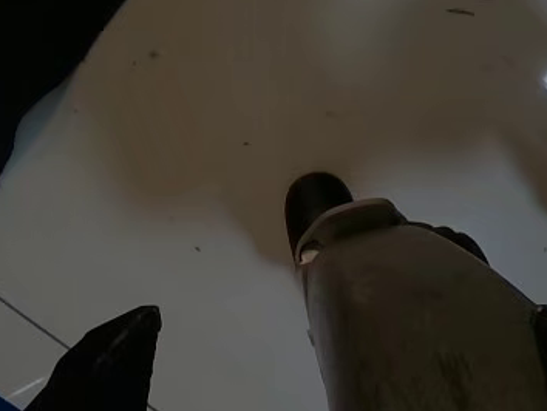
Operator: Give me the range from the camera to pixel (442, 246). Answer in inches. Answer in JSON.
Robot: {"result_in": 7.6}
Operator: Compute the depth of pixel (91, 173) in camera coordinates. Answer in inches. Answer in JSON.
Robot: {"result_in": 22.1}
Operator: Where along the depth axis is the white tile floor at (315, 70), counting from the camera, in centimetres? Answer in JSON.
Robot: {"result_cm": 54.6}
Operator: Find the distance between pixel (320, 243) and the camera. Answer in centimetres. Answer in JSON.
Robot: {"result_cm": 29.5}
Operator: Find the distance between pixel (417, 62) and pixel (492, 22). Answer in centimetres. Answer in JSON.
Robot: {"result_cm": 7.2}
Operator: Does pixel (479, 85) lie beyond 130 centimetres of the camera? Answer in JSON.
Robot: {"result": false}
